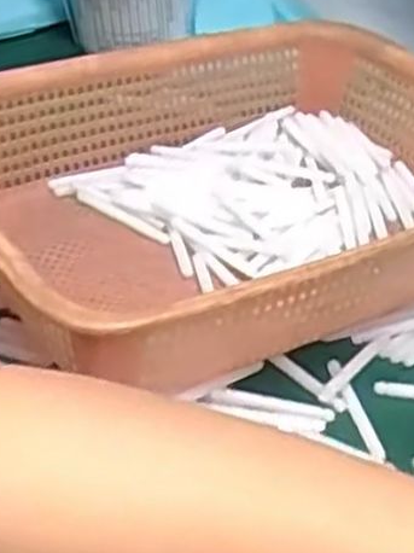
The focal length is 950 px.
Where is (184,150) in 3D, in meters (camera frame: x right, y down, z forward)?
(-0.014, -0.076, 0.564)

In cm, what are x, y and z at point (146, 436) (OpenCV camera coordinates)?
(-1.6, 4.2, 25.8)

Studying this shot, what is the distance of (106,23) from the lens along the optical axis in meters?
0.64

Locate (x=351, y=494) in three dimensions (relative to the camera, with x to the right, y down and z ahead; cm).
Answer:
(4.1, 6.1, 27.0)

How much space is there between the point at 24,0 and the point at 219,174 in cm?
25.6

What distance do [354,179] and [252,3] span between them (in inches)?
7.77

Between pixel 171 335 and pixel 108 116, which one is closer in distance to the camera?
pixel 171 335

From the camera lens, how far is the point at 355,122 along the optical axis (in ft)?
1.91

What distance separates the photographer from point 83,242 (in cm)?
50.4

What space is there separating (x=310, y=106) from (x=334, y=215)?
0.09m

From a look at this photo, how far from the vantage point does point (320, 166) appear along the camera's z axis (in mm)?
557

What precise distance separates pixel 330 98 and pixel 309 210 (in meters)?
0.09

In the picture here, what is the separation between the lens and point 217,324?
0.40 metres

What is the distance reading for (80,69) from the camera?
51.5 centimetres

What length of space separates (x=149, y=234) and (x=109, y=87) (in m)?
0.09

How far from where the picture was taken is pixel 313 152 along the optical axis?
1.878ft

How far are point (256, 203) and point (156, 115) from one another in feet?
0.27

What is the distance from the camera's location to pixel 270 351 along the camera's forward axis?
1.437 ft

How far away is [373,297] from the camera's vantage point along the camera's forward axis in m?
0.46
